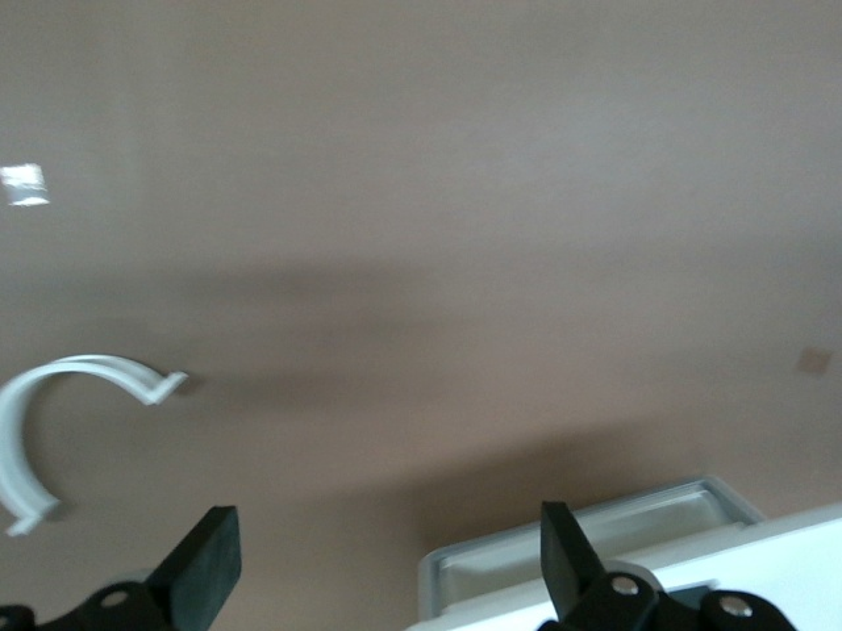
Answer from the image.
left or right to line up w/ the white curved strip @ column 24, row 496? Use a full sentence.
In this image, the white curved strip @ column 24, row 496 sits on the gripper's left.
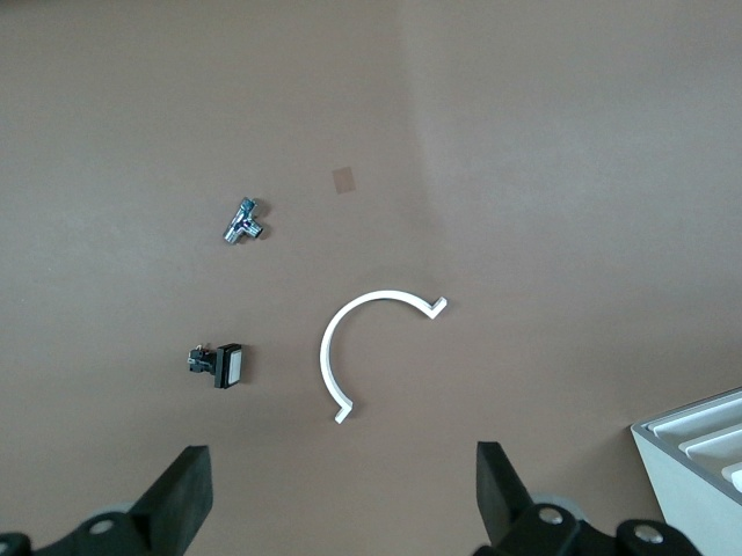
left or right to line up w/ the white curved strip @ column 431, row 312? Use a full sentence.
In this image, the white curved strip @ column 431, row 312 sits on the gripper's right.
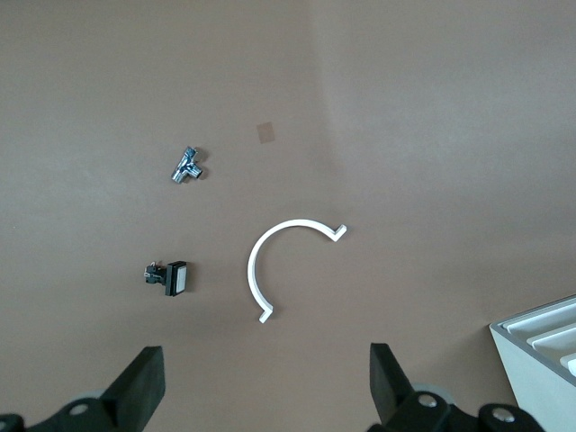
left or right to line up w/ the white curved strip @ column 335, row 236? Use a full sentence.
In this image, the white curved strip @ column 335, row 236 sits on the gripper's right.
